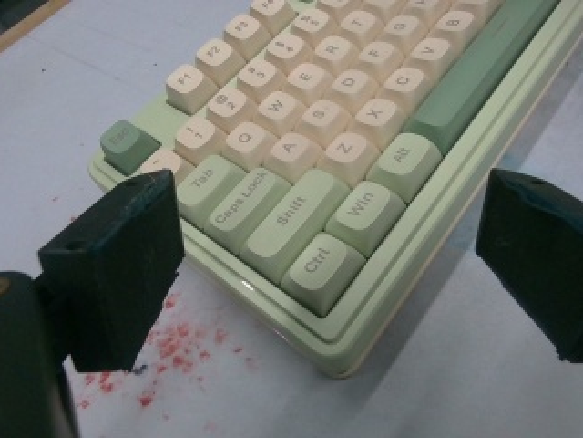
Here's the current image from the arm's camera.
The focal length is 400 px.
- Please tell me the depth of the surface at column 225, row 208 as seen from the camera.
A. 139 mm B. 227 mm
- A.
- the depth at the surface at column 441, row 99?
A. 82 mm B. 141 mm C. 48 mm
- B.
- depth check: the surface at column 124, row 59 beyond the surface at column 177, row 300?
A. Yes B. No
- A.
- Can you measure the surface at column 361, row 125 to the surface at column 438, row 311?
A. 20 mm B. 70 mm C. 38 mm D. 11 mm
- B.
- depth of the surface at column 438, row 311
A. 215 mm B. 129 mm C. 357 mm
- B.
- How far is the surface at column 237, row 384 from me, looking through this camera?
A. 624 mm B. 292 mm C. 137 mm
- C.
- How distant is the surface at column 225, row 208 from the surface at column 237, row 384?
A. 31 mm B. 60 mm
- B.
